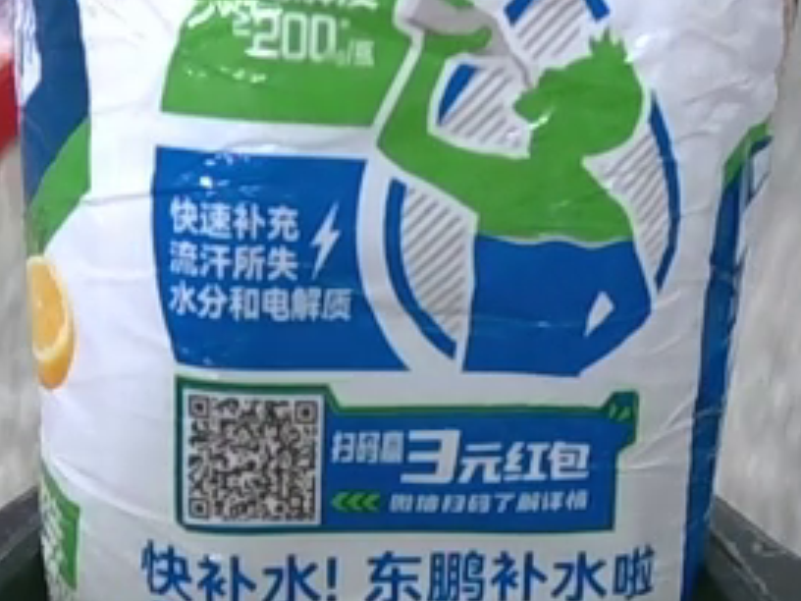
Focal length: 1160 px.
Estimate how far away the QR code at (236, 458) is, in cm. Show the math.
Real size ~ 1.1 cm
Endpoints: (182, 457), (320, 462)
Size in pixels = sqrt((320 - 182)**2 + (462 - 457)**2) = 138 px
Distance = focal length * real size / size in pixels = 1160 * 1.1 / 138 = 9.2 cm
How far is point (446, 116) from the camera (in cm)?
8.2
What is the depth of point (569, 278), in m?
0.09
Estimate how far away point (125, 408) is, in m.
0.09
